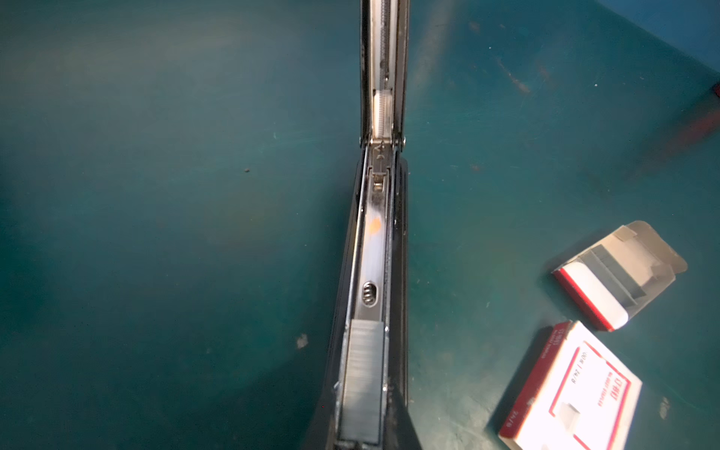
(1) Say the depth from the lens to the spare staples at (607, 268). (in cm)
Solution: 16 cm
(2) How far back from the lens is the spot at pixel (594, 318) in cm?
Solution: 14 cm
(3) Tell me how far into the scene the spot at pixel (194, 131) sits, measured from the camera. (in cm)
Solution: 16 cm
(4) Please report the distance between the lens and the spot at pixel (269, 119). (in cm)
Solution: 17 cm
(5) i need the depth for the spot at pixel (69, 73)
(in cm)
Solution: 16 cm
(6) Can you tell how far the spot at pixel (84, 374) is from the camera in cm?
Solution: 10 cm
